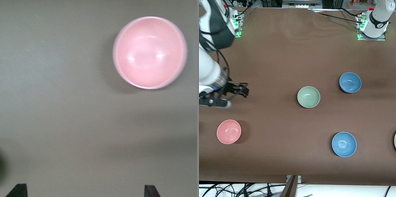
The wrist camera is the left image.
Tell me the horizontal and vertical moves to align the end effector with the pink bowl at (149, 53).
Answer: Right 0.118 meters / up 0.164 meters
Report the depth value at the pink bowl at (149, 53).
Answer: 0.422 meters
